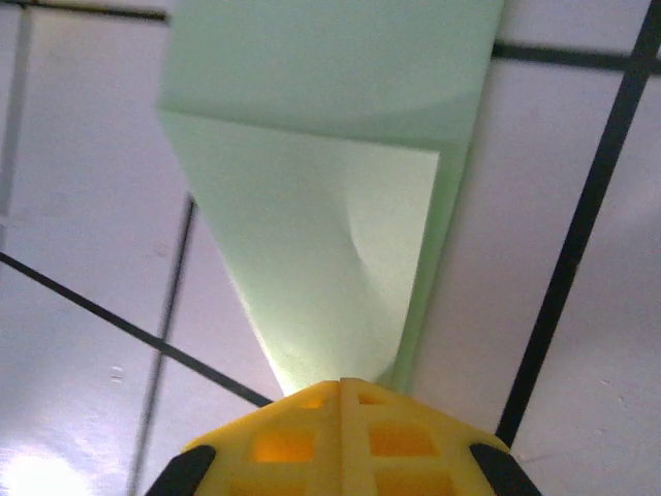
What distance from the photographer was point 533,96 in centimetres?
8.4

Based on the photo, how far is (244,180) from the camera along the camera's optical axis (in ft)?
0.38

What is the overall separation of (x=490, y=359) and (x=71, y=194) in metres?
0.15

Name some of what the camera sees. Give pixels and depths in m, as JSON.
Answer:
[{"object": "paper", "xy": [331, 207], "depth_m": 0.103}]

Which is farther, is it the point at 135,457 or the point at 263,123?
the point at 135,457

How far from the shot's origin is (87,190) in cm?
14.4

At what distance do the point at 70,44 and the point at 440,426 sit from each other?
170 mm

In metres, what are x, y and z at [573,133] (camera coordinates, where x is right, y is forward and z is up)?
(0.049, 0.081, 0.024)

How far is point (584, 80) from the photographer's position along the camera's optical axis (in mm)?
80

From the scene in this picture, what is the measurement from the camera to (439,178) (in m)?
0.09

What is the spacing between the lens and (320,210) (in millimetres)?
104

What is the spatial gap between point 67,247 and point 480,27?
0.15 meters

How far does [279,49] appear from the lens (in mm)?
109

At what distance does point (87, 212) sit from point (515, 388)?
14.5 cm

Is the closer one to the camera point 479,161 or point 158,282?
point 479,161

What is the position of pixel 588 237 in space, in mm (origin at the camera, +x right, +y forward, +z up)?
(51, 81, 3)

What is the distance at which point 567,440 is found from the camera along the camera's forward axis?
3.28 inches

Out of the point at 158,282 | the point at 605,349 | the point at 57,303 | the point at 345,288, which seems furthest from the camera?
the point at 57,303
